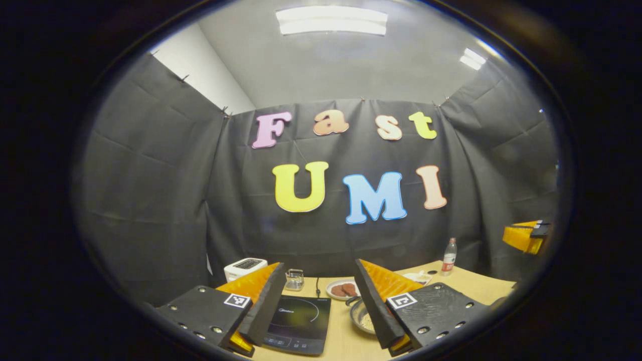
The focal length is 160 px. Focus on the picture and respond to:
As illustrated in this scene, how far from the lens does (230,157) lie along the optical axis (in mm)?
1035

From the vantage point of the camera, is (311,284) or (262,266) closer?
(262,266)

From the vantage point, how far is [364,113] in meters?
1.09

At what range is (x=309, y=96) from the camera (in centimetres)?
227.5

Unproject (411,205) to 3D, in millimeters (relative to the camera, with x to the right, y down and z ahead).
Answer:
(558, 158, 866)

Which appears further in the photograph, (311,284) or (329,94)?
(329,94)

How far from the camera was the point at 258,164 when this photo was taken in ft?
3.32

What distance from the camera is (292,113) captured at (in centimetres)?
114.1

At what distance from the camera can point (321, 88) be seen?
2.12m

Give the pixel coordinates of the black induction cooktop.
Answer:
(298, 323)

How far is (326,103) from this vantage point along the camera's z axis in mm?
1152

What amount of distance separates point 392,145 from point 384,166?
0.20 meters

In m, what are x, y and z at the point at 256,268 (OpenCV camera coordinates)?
(-0.275, 0.415, 0.552)

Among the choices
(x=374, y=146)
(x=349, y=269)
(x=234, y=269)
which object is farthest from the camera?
(x=374, y=146)

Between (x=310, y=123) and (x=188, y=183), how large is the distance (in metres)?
0.97

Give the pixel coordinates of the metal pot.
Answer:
[359, 314]

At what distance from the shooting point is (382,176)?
36.98 inches

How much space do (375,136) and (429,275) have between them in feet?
3.40

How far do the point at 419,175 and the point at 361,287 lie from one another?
40.34 inches
